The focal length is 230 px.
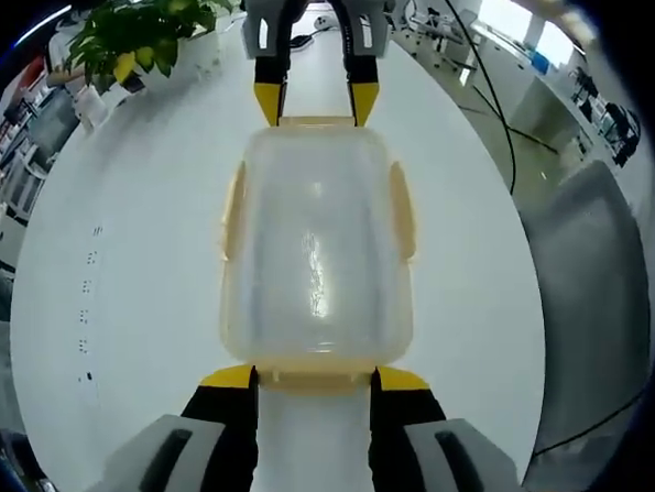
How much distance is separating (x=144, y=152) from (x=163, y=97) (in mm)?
215

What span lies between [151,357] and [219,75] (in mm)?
533

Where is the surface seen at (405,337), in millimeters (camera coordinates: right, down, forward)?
(68, 78, 182)

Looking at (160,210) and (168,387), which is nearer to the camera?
(168,387)

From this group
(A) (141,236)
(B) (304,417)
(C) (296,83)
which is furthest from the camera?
(C) (296,83)

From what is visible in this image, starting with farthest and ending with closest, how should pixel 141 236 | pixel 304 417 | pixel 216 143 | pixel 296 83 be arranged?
1. pixel 296 83
2. pixel 216 143
3. pixel 141 236
4. pixel 304 417

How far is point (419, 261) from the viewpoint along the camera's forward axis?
0.696ft

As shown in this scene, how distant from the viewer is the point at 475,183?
0.253 meters

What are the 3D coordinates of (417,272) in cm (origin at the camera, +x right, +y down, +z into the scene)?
(8.6, 2.4, 20.8)

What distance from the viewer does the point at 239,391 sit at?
0.074m

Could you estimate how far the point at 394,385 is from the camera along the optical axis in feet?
0.270

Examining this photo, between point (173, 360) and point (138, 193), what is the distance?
0.238 meters

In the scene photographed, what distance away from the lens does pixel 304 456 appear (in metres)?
0.141

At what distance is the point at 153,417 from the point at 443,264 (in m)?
0.346

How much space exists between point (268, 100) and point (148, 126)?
0.366 metres

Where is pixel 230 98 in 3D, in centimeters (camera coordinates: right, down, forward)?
(-16.3, -25.9, 31.9)

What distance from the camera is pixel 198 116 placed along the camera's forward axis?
30.4 cm

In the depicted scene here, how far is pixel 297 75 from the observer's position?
0.345m

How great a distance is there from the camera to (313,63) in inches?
14.51

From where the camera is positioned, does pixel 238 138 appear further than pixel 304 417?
Yes

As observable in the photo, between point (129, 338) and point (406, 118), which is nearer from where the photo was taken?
point (129, 338)

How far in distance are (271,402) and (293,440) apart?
4.3 centimetres

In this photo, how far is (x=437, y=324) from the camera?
190 mm
